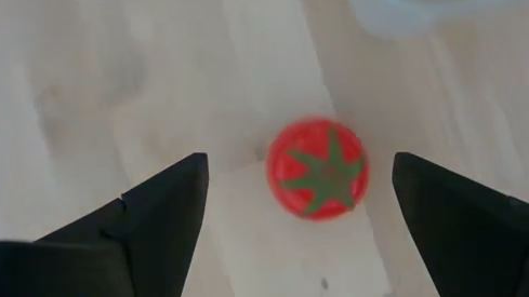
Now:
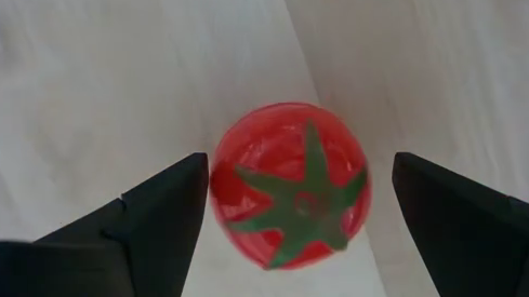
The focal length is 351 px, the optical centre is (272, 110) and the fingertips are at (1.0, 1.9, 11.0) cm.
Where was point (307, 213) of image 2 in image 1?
[329, 181]
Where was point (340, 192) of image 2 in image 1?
[349, 168]
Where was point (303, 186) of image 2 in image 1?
[325, 160]
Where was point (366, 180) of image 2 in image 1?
[365, 164]
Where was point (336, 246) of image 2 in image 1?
[347, 205]
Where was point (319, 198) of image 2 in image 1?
[336, 171]
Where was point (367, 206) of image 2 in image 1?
[366, 183]
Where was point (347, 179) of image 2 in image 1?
[353, 161]
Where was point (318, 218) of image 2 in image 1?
[335, 184]
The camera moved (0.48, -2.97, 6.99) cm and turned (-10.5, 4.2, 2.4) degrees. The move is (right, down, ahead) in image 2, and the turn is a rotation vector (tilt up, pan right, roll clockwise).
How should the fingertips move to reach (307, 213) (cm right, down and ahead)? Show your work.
Match in image 1: (329, 181)
Lens distortion: small
Corrected for the turn = (329, 181) rotated by (10.5, -4.2, -2.4) degrees = (303, 114)
Disparity in y = 114 - 213 = -99 px
Pixels from centre = 114 - 110 = 4 px
Depth = (focal length * move down - pixels from centre * move ahead) / disparity = (351 * (-2.97) - 4 * 6.99) / (-99) = (-1042.47 - 27.96) / (-99) = -1070.43 / (-99) = 10.8 cm
Right of the camera = (x - centre x) * depth / focal length = (307 - 272) * 10.8 / 351 = 1.1 cm
Down from the camera = (y - centre y) * depth / focal length = (213 - 110) * 10.8 / 351 = 3.2 cm
Offset = (right, down, depth) - fingertips = (1.1, 3.2, 10.8) - (1.0, 1.9, 11.0) = (0.1, 1.3, -0.2) cm
Is that point where the fingertips would close? maybe
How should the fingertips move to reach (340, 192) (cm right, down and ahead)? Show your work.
Match in image 1: (349, 168)
Lens distortion: small
Corrected for the turn = (349, 168) rotated by (10.5, -4.2, -2.4) degrees = (323, 100)
Disparity in y = 100 - 192 = -92 px
Pixels from centre = 100 - 110 = -10 px
Depth = (focal length * move down - pixels from centre * move ahead) / disparity = (351 * (-2.97) - (-10) * 6.99) / (-92) = (-1042.47 - (-69.9)) / (-92) = -972.57 / (-92) = 10.6 cm
Right of the camera = (x - centre x) * depth / focal length = (340 - 272) * 10.6 / 351 = 2.1 cm
Down from the camera = (y - centre y) * depth / focal length = (192 - 110) * 10.6 / 351 = 2.5 cm
Offset = (right, down, depth) - fingertips = (2.1, 2.5, 10.6) - (1.0, 1.9, 11.0) = (1.1, 0.6, -0.4) cm
Is that point where the fingertips would close? yes
